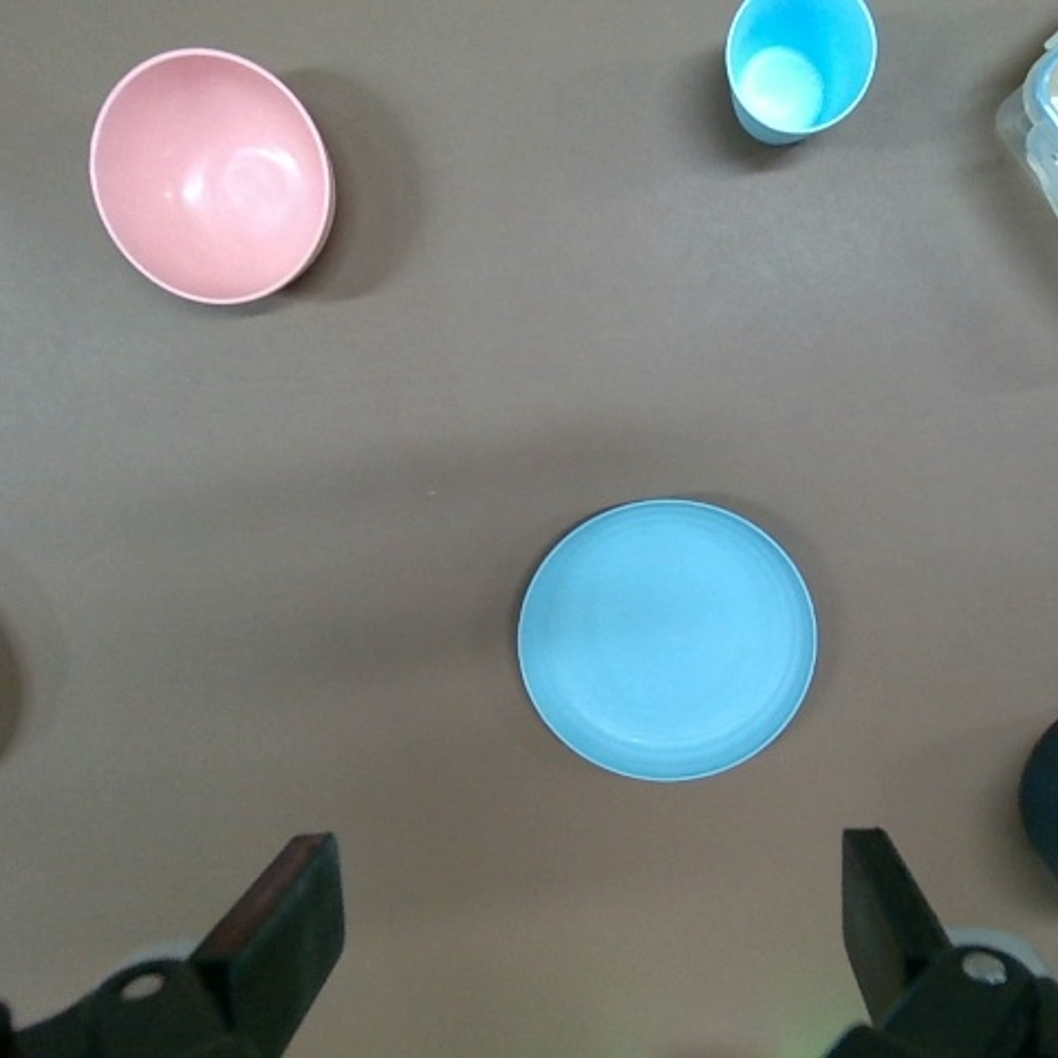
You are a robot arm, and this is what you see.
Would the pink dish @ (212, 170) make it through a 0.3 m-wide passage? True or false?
true

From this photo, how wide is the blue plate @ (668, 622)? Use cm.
20.2 cm

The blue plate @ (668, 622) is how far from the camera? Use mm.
587 mm

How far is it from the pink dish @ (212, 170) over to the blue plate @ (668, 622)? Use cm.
40.4 cm

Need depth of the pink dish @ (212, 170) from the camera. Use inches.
20.3 in

